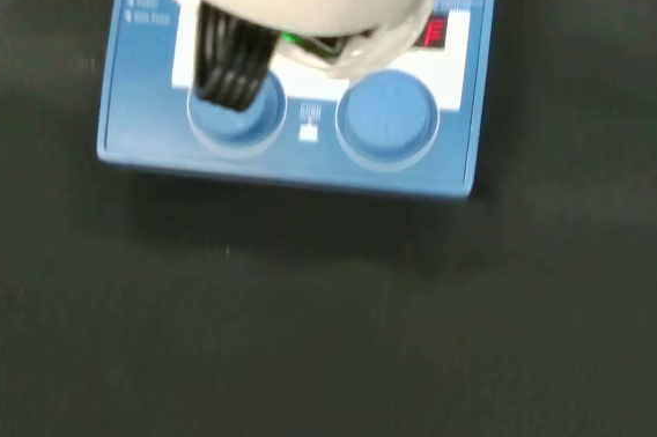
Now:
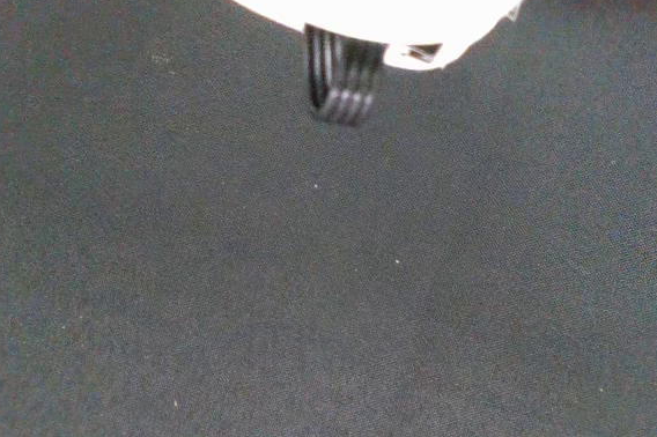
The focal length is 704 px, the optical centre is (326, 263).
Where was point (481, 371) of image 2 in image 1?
out of view
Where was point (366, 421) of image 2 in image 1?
out of view
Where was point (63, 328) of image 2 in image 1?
out of view
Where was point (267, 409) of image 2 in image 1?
out of view
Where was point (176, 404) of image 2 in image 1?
out of view
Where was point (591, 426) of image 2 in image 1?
out of view
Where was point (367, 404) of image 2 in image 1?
out of view
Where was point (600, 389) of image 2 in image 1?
out of view
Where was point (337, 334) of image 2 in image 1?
out of view
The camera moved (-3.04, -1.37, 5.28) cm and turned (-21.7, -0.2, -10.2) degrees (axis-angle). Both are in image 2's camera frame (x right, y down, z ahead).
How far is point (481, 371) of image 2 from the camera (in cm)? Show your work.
Same point in image 1: out of view, so can't triangulate
Estimated depth ≈ 23.3 cm
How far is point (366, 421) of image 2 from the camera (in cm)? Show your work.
Same point in image 1: out of view, so can't triangulate
Estimated depth ≈ 23.2 cm
